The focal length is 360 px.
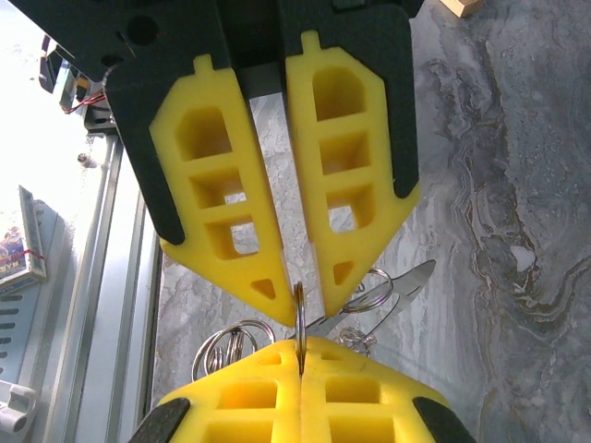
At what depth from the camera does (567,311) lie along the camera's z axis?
26.8cm

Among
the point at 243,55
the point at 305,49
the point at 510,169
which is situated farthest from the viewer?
the point at 510,169

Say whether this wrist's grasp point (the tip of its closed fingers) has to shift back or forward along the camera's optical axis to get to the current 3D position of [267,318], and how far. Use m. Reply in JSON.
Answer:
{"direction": "forward", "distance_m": 0.179}

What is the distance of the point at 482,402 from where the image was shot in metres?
0.245

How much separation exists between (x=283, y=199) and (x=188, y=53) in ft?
0.801

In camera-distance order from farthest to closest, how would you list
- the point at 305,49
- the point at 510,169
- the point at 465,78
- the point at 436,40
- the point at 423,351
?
the point at 436,40, the point at 465,78, the point at 510,169, the point at 423,351, the point at 305,49

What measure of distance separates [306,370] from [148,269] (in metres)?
0.252

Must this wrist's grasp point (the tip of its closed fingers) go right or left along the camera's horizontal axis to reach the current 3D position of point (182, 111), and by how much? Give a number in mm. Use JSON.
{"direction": "left", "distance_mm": 25}

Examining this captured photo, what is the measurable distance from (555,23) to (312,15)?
18.63 inches

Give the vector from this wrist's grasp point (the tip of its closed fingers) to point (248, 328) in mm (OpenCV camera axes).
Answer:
(-37, 45, 178)

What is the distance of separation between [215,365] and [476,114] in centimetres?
32.4

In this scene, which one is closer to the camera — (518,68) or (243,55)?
(243,55)

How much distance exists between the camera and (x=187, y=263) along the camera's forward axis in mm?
82

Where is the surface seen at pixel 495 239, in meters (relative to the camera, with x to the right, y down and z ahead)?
(0.163, 0.014, 0.295)

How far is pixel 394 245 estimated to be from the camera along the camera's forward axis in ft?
0.967

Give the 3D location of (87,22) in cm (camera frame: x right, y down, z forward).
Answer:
(-4.4, -4.2, 7.5)

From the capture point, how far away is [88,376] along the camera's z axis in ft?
0.853

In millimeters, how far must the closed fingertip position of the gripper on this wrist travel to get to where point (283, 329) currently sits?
181

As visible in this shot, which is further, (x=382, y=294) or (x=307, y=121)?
(x=382, y=294)

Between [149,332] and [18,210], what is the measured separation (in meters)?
0.151

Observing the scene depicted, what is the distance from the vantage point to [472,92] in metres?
0.361

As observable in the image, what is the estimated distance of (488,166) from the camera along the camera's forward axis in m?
0.324

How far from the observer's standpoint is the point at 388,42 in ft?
0.239

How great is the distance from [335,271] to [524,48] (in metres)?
0.430

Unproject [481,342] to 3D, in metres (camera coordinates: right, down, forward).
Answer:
(0.135, 0.088, 0.261)

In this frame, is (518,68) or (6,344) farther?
(518,68)

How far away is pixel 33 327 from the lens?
0.276 m
